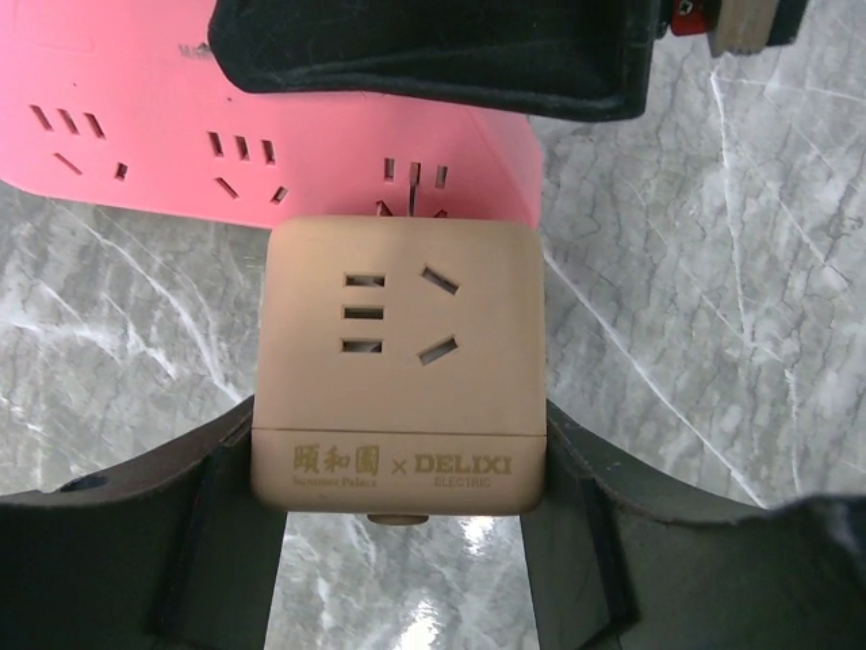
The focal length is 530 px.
If you stood in front of the camera facing into its lens, which hand would be on the side of the pink power strip: right or left?
Answer: right
If the pink power strip tows the beige square adapter block located at <401, 389> behind it, which way is the pair heading in the image, right or left?
Answer: left
If the photo is trimmed a little at a time from the top, which of the beige square adapter block located at <401, 389> or the pink power strip gets cut off first?
Answer: the pink power strip
